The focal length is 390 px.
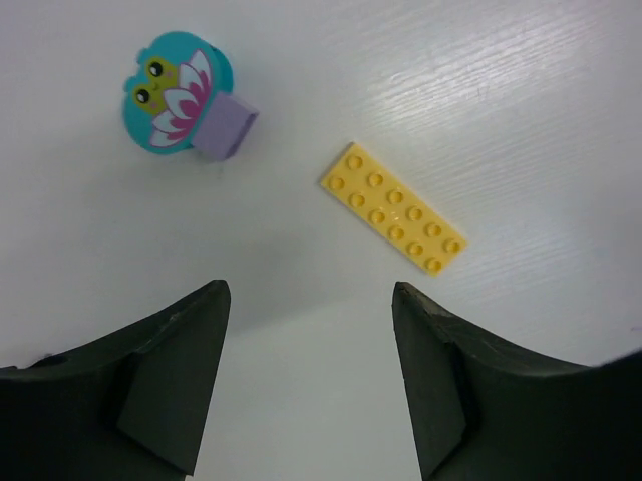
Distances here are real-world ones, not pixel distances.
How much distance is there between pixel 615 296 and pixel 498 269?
8.4 cm

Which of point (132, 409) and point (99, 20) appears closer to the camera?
point (132, 409)

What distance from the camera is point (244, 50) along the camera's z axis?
21.8cm

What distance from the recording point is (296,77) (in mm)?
222

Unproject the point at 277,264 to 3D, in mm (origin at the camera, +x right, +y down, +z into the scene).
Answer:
(-30, 12, 259)

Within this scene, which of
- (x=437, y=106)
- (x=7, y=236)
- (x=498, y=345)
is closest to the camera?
(x=498, y=345)

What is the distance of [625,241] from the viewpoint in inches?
9.76

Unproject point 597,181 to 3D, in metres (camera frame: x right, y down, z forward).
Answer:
(0.167, -0.039, 0.237)

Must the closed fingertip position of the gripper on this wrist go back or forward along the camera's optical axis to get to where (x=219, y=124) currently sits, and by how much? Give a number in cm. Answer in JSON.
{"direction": "forward", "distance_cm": 5.3}

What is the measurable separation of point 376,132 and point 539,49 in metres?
0.099

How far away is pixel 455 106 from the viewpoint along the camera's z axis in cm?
22.5

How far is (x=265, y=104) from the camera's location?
22.7 centimetres

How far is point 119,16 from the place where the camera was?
21.4 centimetres

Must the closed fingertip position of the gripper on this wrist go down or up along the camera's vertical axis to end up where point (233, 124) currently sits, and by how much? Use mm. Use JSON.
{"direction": "up", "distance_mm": 79}

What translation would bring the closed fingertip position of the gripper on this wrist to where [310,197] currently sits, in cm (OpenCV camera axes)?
(-0.2, -4.6, 9.5)

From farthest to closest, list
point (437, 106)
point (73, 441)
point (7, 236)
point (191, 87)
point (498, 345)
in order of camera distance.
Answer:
point (7, 236)
point (437, 106)
point (191, 87)
point (498, 345)
point (73, 441)

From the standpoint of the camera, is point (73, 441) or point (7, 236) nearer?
point (73, 441)

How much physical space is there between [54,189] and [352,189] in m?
0.189

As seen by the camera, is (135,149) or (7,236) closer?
(135,149)

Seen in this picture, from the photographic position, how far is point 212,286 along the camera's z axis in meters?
0.138

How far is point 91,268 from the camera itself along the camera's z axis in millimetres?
263

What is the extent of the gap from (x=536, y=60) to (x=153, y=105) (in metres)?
0.209

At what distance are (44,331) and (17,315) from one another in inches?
0.83

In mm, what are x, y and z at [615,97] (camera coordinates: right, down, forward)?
(167, -85, 221)

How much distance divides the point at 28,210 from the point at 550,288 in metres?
0.346

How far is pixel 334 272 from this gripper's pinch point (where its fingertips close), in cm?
11.1

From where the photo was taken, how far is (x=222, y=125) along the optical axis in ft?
0.663
